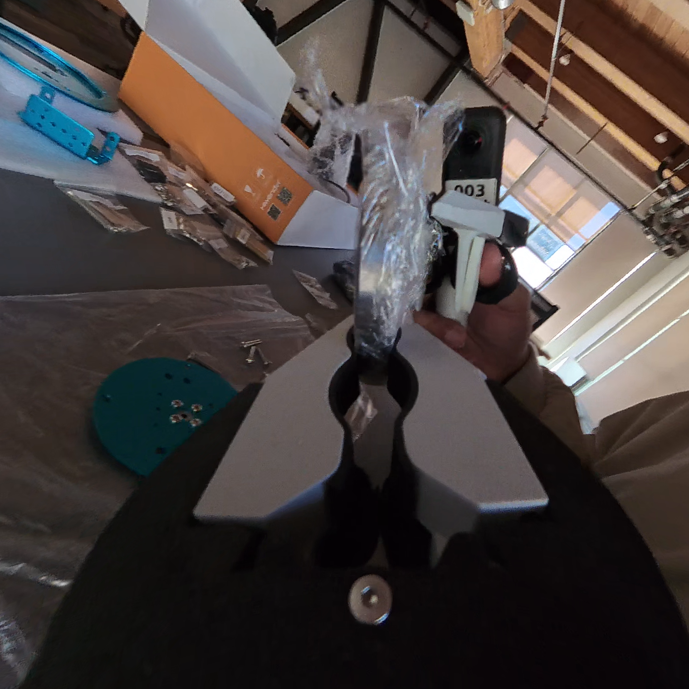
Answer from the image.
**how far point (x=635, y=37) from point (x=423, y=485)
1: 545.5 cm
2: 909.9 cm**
1: 545.5 cm

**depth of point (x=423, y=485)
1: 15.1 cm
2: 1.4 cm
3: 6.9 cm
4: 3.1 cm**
3: 6.9 cm

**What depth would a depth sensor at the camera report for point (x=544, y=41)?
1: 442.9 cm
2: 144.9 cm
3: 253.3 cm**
1: 442.9 cm

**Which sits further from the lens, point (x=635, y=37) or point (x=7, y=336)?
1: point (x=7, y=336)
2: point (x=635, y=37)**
2: point (x=635, y=37)

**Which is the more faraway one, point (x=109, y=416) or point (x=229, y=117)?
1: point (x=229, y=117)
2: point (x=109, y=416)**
1: point (x=229, y=117)

